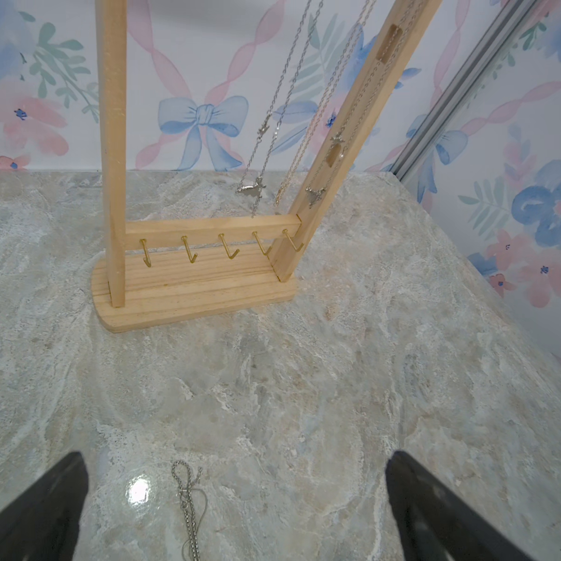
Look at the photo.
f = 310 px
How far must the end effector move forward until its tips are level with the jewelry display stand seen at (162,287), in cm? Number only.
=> 25.5
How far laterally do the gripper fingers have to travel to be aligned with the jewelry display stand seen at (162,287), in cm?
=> 8.7 to the left
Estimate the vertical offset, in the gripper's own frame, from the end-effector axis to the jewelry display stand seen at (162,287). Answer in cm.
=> 7.5 down
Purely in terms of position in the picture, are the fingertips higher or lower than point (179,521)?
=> higher
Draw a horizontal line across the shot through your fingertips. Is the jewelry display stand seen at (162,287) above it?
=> yes
